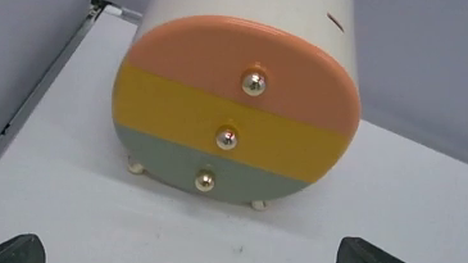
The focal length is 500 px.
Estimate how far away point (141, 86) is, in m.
0.41
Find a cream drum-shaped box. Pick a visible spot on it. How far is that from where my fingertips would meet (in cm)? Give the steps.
Where the fingertips would meet: pixel (190, 245), depth ≈ 14.9 cm
Cream drum-shaped box: pixel (235, 108), depth ≈ 41.5 cm
Forward = object depth − fingertip depth = 41.5 − 14.9 = 26.6 cm
Right of the fingertips ≈ 2.7 cm
Down from the fingertips ≈ -8.2 cm
Total distance = √(forward² + right² + down²) = √(26.6² + 2.7² + (-8.2)²) = 28.0 cm
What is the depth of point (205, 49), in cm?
37.5
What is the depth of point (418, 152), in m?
0.72
